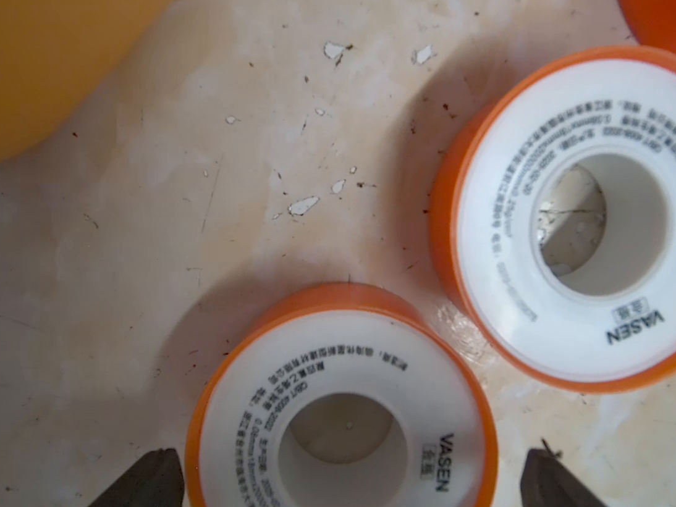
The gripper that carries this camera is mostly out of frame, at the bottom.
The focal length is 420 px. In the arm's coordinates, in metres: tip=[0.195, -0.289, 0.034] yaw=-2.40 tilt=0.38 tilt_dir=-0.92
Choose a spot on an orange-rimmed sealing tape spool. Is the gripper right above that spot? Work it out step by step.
Orange-rimmed sealing tape spool: at (343, 451)
Where the gripper would land: (338, 426)
Gap right in the picture ≈ 0.002 m
Gap up in the picture ≈ -0.007 m
Picture right, in the arm's axes = (cos(yaw), sin(yaw)) = (cos(-2.40), sin(-2.40)) = (-0.737, -0.675)
Picture up, in the arm's axes = (-sin(yaw), cos(yaw)) = (0.675, -0.737)
Move = gap right · picture right + gap up · picture up = 0.002 · (-0.737, -0.675) + (-0.007) · (0.675, -0.737) = (-0.006, 0.004) m
Target = tip + move = (0.195, -0.289) + (-0.006, 0.004) = (0.189, -0.285) m
Length of the move = √((-0.006)² + 0.004²) = 0.007 m
Lined up (within 0.02 m)? 0.007 < 0.02, so yes
